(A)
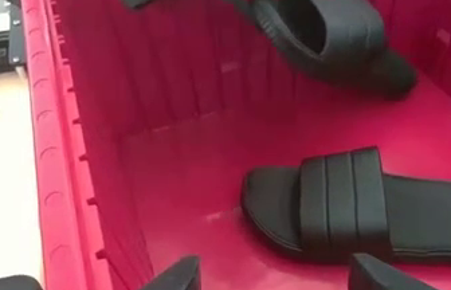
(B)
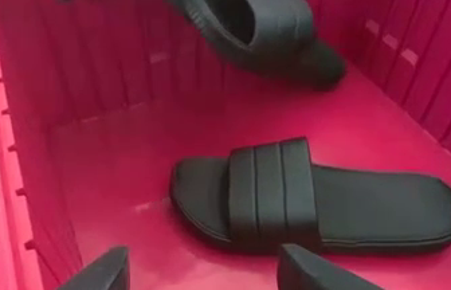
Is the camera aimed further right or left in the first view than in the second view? Left.
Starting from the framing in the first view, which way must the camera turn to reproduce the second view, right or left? Right.
